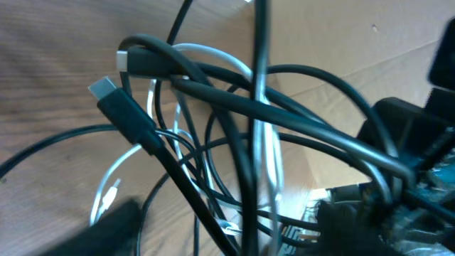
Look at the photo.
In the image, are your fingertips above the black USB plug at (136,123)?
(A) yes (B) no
B

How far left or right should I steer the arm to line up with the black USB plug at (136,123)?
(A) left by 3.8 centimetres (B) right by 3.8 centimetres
A

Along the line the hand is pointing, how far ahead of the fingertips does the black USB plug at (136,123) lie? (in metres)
0.018 metres

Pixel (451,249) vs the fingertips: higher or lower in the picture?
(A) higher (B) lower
B

